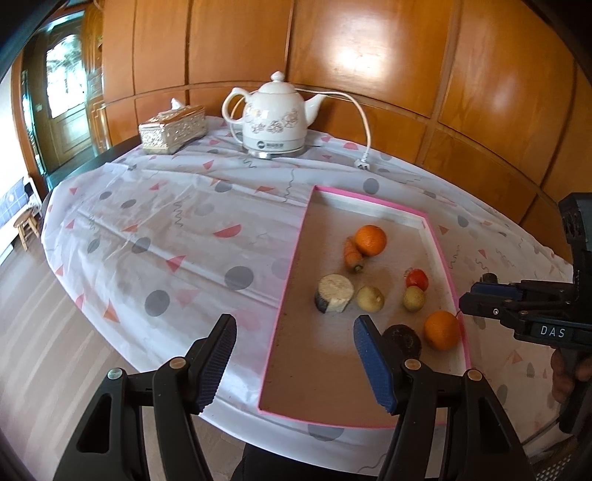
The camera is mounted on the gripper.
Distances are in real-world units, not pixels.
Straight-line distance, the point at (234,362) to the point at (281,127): 43.4 centimeters.
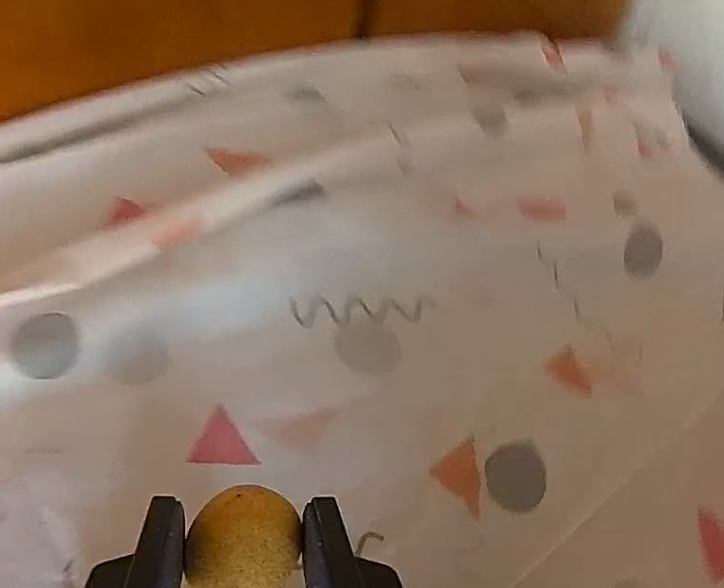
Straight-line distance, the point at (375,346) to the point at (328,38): 24.4 centimeters.
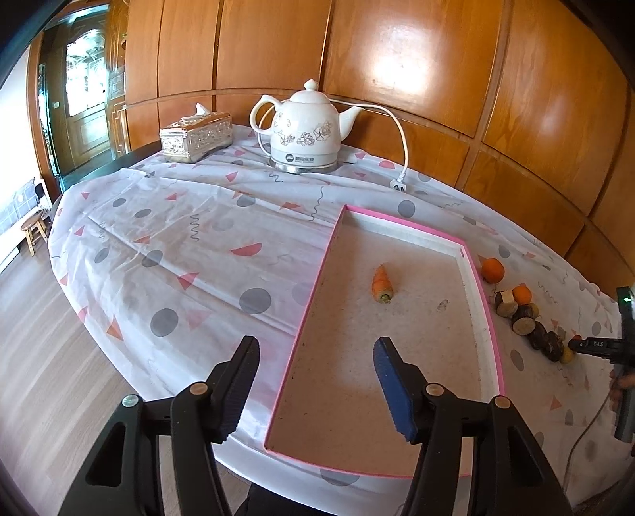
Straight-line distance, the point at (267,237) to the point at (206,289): 10.9 centimeters.
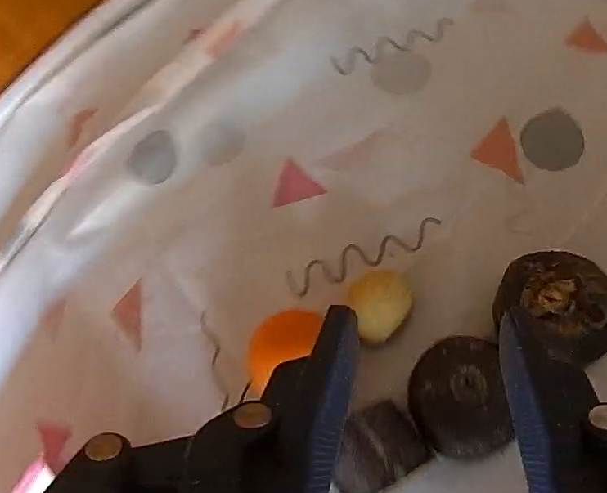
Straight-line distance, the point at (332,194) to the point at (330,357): 14.6 centimeters.
